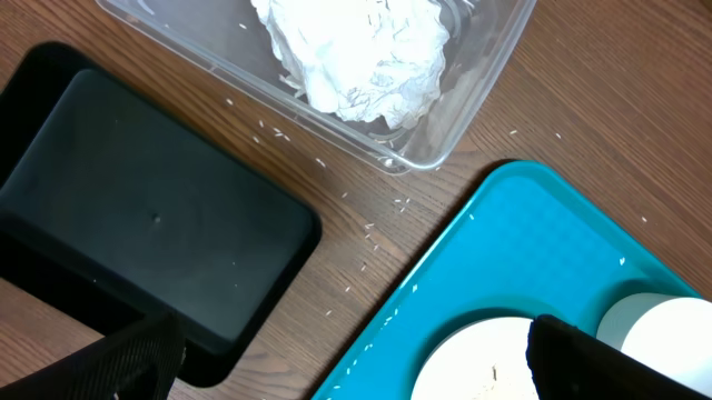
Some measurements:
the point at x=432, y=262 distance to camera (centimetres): 35.2
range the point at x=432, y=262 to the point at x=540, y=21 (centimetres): 25.6
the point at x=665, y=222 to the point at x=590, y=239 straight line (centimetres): 8.7
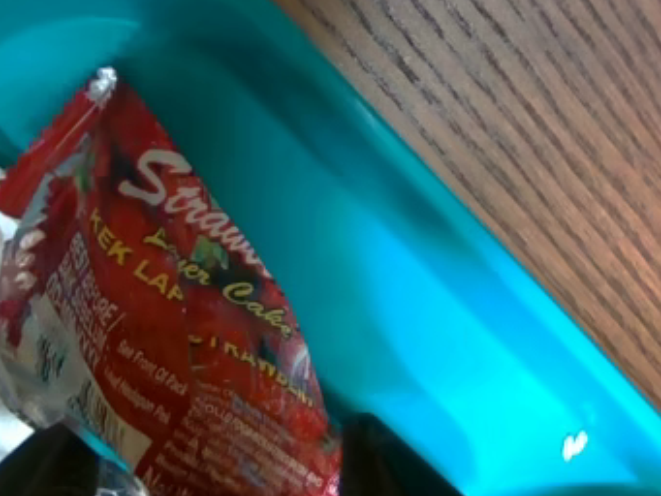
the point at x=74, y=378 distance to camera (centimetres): 7.9
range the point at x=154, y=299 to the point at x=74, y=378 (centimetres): 1.9
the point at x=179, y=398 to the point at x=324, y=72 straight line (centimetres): 5.6
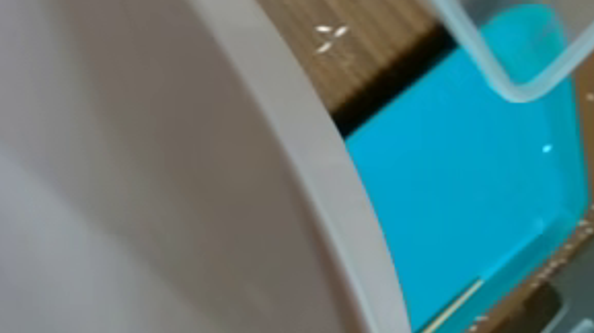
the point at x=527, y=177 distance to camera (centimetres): 47.6
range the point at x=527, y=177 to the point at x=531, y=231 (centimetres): 8.3
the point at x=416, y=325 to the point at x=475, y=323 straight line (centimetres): 11.3
